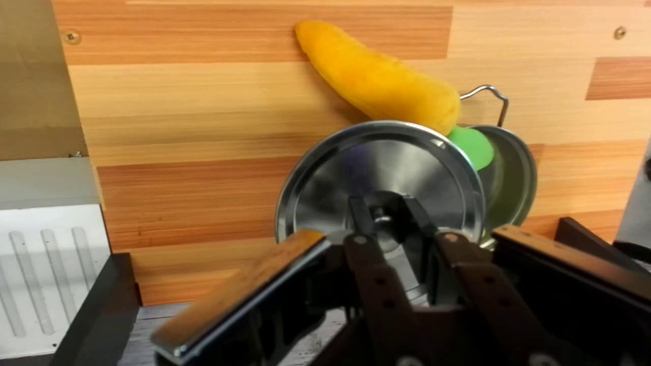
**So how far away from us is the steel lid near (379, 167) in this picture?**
~17.0 cm.

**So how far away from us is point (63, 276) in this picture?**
~26.2 cm.

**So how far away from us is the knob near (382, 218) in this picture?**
~17.1 cm.

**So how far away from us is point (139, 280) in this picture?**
~26.6 cm.

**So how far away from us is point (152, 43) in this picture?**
~20.8 cm.

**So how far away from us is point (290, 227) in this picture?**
~17.7 cm.

